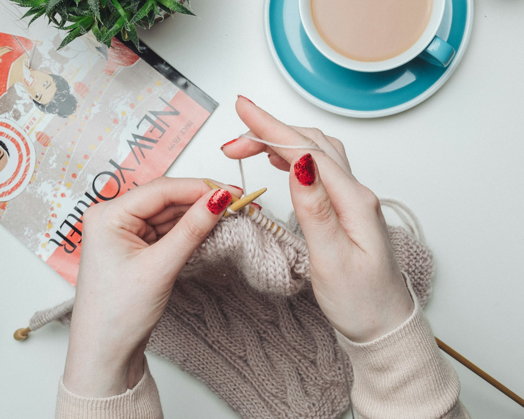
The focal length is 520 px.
Prompt: How far is the bamboo knitting needle at column 243, row 202 from me, looking through this camera?
Response: Somewhere near 0.361 m.

